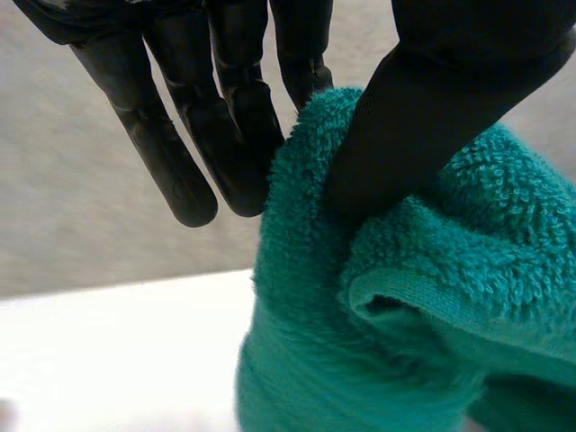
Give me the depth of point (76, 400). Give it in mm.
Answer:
Around 303 millimeters
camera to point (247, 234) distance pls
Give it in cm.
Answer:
Around 68.9 centimeters
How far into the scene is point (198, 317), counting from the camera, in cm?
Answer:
Around 47.1 centimeters
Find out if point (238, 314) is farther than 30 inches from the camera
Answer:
No
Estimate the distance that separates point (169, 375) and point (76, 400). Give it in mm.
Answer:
Around 78 millimeters
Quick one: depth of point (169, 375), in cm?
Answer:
Around 33.9 centimeters
